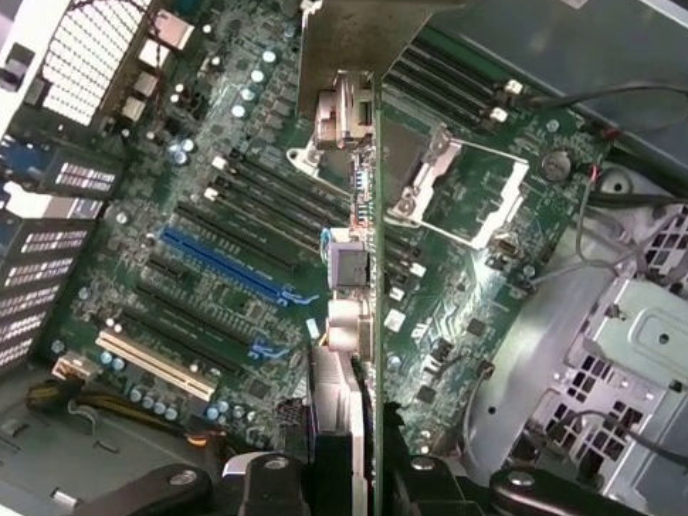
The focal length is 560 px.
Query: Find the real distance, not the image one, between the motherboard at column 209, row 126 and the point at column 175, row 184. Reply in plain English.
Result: Taking depth into account, the motherboard at column 209, row 126 and the point at column 175, row 184 are 5 cm apart.
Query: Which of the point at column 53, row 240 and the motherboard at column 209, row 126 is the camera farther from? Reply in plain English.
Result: Of the pair the point at column 53, row 240 and the motherboard at column 209, row 126, the one farther out is the motherboard at column 209, row 126.
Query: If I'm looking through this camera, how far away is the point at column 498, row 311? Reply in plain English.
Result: The z-distance from the camera to the point at column 498, row 311 is 40 cm.
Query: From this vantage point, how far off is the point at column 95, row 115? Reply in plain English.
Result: From the lens, the point at column 95, row 115 is about 33 cm away.
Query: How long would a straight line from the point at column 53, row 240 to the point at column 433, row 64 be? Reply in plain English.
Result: In the real scene, the point at column 53, row 240 and the point at column 433, row 64 are separated by 27 cm, point to point.
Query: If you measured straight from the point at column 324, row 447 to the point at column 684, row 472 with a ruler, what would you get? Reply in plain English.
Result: From the point at column 324, row 447 to the point at column 684, row 472 it is 31 cm.
